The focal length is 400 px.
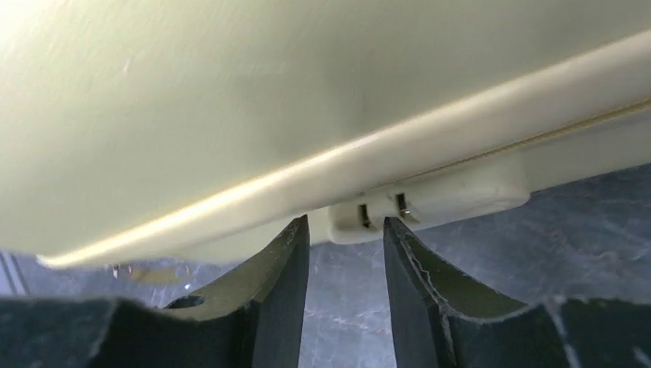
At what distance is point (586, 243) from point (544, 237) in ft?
0.061

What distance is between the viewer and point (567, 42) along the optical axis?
0.282ft

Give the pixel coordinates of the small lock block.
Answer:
(433, 203)

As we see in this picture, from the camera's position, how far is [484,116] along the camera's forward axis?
4.10 inches

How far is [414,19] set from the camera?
0.283ft

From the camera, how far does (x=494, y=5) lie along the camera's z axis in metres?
0.082

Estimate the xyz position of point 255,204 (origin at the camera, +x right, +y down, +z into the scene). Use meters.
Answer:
(-0.024, 0.007, 0.142)

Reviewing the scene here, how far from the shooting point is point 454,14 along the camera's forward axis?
0.085 metres

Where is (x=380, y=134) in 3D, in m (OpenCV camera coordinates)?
(0.016, -0.014, 0.116)

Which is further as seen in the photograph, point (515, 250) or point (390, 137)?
point (515, 250)

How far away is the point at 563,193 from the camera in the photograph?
195 mm

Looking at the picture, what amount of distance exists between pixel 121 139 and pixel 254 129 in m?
0.041

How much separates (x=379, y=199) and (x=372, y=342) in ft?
0.393

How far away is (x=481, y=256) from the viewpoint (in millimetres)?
211

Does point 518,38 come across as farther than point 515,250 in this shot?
No

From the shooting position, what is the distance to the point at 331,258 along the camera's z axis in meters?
0.269

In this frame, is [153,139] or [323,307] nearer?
[153,139]

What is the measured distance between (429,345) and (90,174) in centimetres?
12.4
